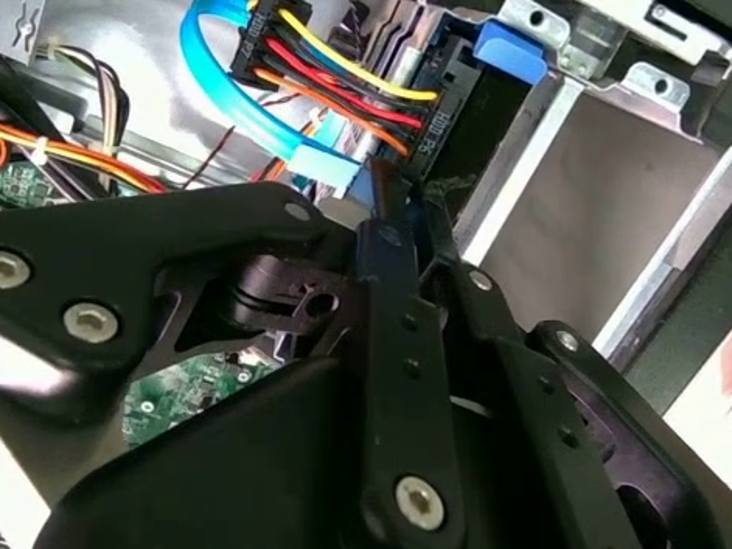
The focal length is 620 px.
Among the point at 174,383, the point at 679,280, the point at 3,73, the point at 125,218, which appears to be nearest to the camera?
the point at 125,218

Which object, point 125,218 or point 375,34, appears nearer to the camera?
point 125,218

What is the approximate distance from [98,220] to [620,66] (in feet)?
0.409

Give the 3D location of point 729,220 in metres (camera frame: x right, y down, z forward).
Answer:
(0.088, -0.013, 0.150)

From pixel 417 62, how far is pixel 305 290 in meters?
0.074

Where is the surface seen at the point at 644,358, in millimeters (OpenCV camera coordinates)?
(72, 22, 163)

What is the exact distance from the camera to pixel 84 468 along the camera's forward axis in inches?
2.68

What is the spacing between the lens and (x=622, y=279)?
200mm

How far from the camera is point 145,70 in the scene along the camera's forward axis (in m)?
0.287

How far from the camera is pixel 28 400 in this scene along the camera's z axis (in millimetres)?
67

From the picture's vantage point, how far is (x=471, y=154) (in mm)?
156

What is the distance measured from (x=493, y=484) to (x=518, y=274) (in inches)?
8.01

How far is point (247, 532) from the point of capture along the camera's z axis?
0.203 feet

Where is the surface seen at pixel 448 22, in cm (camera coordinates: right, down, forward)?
(2.0, -6.3, 15.0)

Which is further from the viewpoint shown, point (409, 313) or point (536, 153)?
point (536, 153)

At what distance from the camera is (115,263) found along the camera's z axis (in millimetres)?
79

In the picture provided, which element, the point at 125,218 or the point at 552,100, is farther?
the point at 552,100

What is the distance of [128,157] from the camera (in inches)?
12.03

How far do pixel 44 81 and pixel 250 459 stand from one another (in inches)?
10.97

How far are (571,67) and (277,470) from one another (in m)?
0.122

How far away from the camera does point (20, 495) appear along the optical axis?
6.6 centimetres

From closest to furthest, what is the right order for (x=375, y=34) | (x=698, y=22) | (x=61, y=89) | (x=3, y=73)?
(x=698, y=22)
(x=3, y=73)
(x=375, y=34)
(x=61, y=89)

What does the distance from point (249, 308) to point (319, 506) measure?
0.154ft
